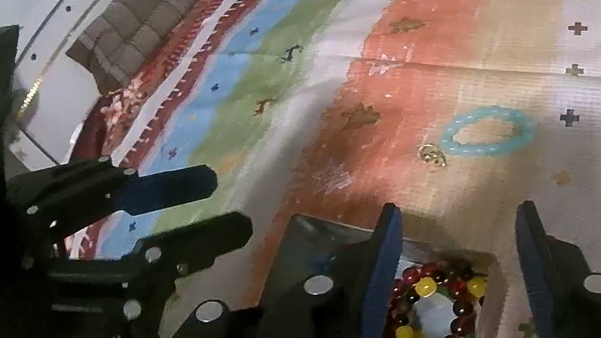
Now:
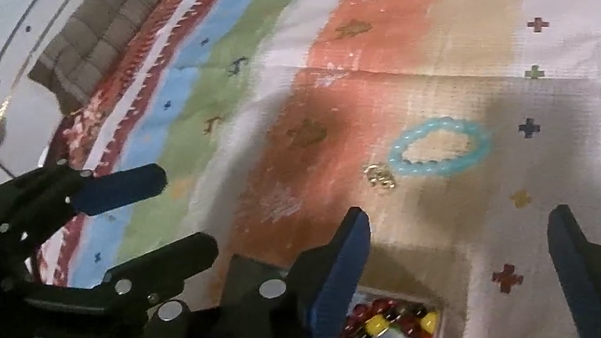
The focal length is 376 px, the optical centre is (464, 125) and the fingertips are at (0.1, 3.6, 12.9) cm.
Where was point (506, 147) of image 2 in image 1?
[548, 134]
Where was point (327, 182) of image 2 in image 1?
[381, 159]
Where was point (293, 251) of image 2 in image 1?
[343, 222]
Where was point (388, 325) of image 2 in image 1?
[436, 287]
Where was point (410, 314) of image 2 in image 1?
[458, 277]
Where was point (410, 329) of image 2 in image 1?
[456, 291]
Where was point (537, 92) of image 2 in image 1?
[577, 87]
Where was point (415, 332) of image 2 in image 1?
[461, 294]
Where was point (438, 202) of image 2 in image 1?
[486, 179]
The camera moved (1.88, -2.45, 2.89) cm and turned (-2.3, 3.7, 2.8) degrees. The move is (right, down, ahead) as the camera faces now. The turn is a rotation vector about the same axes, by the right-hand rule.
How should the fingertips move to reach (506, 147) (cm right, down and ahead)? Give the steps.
Match in image 1: (548, 134)
Lens distortion: small
Corrected for the turn = (548, 134) rotated by (2.3, -3.7, -2.8) degrees = (523, 115)
Parallax in y = 115 − 147 = -32 px
Pixels from centre = 115 − 125 = -10 px
Depth = (focal length × move down − pixels from centre × move ahead) ÷ parallax = (376 × (-2.45) − (-10) × 2.89) ÷ (-32) = (-921.2 − (-28.9)) ÷ (-32) = -892.3 ÷ (-32) = 27.9 cm
Right of the camera = (x − centre x) × depth ÷ focal length = (506 − 464) × 27.9 ÷ 376 = 3.1 cm
Down from the camera = (y − centre y) × depth ÷ focal length = (147 − 125) × 27.9 ÷ 376 = 1.6 cm
From the fingertips = (right, down, depth) − fingertips = (3.1, 1.6, 27.9) − (0.1, 3.6, 12.9) = (3.0, -2.0, 15.0) cm
Between the fingers? no
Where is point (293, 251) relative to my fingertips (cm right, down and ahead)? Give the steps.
Match in image 1: (343, 222)
Lens distortion: too large to triangulate
Depth by eye ≈ 25.5 cm
Right of the camera ≈ -13.1 cm
Down from the camera ≈ 9.6 cm
From the fingertips = (right, down, depth) − fingertips = (-13.1, 9.6, 25.5) − (0.1, 3.6, 12.9) = (-13.2, 6.0, 12.6) cm
Between the fingers? no
